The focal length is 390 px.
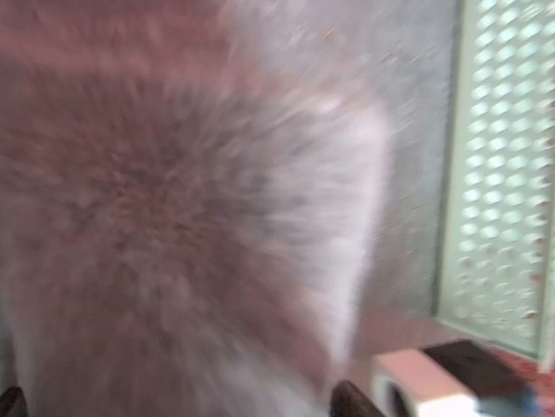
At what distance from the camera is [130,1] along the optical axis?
5.18 inches

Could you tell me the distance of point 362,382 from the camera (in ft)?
1.06

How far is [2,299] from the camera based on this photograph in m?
0.11

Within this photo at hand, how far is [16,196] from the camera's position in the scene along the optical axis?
107 mm

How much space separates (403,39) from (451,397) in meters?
0.24

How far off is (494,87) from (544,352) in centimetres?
21.0

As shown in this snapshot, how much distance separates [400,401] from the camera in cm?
18.0

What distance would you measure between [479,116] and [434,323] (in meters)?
0.19

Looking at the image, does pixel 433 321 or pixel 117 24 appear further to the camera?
pixel 433 321

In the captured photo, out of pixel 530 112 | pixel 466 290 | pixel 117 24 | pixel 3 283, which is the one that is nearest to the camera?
pixel 3 283

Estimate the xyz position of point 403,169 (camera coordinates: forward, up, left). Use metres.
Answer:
(0.344, 0.030, -0.095)

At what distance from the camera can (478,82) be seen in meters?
0.40

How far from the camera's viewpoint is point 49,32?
0.11 metres

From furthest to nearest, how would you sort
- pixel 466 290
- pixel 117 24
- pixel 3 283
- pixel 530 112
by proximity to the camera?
pixel 466 290 > pixel 530 112 > pixel 117 24 > pixel 3 283

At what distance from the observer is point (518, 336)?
39.6 cm

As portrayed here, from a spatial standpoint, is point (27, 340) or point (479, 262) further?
point (479, 262)

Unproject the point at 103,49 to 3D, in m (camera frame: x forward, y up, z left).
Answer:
(0.125, 0.053, 0.062)

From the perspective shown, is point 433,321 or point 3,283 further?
point 433,321

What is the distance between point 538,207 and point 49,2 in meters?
0.39

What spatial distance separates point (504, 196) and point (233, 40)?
1.008 feet

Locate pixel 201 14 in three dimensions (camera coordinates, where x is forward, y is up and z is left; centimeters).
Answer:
(16.0, 7.8, 3.3)

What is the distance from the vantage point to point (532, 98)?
0.38 meters

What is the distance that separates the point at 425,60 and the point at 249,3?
0.714 ft
